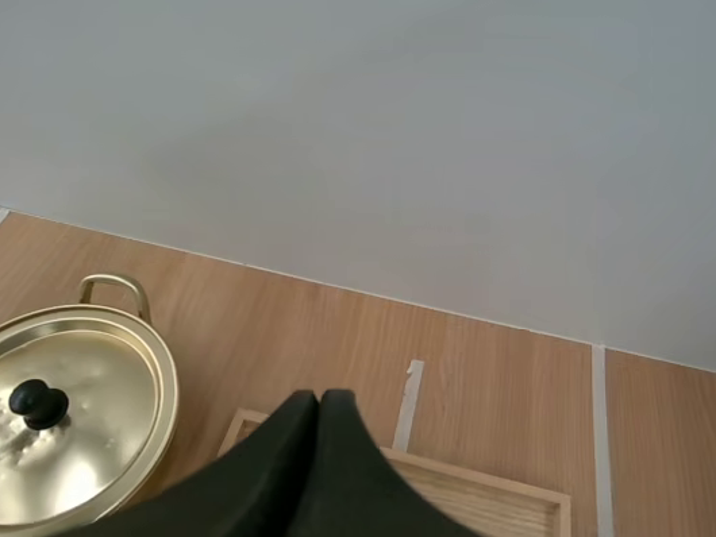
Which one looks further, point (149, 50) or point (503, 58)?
point (149, 50)

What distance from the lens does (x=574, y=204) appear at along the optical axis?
349 mm

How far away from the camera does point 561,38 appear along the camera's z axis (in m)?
0.261

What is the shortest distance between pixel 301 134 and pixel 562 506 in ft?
1.068

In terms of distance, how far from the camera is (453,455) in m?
0.417

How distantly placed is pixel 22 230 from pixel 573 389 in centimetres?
56.0

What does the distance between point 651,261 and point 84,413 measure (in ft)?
1.347

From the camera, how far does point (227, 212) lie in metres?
0.463

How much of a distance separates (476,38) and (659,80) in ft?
0.322

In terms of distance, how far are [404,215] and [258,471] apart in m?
0.341

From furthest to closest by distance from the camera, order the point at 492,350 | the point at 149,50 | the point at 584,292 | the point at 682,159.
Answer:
the point at 492,350 → the point at 584,292 → the point at 149,50 → the point at 682,159

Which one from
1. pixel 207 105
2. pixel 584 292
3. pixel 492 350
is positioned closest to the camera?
pixel 207 105

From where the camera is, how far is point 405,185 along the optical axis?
37.7cm

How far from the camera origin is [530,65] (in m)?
0.277

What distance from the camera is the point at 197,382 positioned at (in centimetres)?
44.9

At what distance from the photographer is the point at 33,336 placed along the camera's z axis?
0.393m

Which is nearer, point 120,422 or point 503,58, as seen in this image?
point 503,58

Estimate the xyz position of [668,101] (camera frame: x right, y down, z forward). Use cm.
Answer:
(16.7, -9.0, 27.2)

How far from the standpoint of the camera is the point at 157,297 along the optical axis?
502mm

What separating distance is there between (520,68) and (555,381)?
0.951 feet

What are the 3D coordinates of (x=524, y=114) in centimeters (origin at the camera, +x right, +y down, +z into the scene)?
(9.8, -9.1, 30.3)

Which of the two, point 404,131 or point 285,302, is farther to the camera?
point 285,302

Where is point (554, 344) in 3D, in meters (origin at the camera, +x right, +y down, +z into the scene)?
(0.185, 0.072, 0.482)
